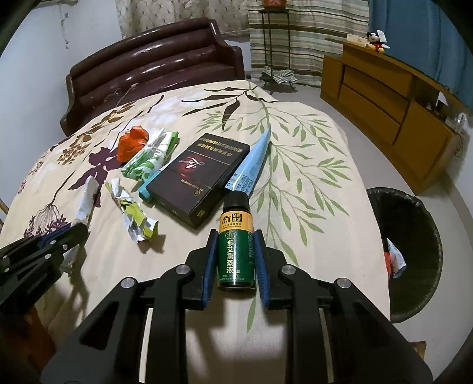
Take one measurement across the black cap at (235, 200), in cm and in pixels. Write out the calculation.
Real size ≈ 1.8 cm
Edges: (224, 200), (249, 201)
Apparent size = √((249 - 224)² + (201 - 200)²) = 25 px
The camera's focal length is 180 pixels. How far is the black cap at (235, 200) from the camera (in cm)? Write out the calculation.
Distance from the camera = focal length × real size / apparent size = 180 × 1.8 / 25 = 13.0 cm
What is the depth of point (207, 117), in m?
0.253
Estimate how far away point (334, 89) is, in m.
1.298
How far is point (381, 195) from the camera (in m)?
0.267
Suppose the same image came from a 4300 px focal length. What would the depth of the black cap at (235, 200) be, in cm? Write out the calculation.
Distance from the camera = focal length × real size / apparent size = 4300 × 1.8 / 25 = 309.6 cm
